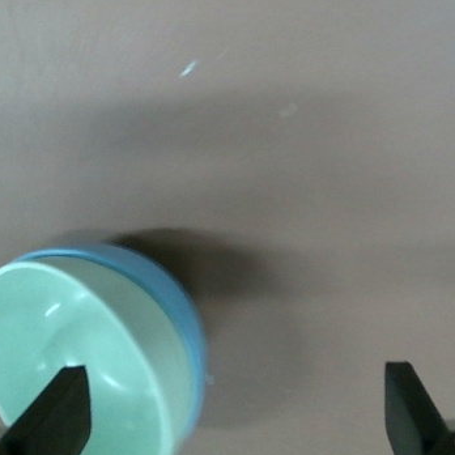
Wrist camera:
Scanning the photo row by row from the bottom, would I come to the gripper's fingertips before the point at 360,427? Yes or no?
no
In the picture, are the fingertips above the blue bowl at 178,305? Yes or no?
no
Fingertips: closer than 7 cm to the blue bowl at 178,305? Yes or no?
no
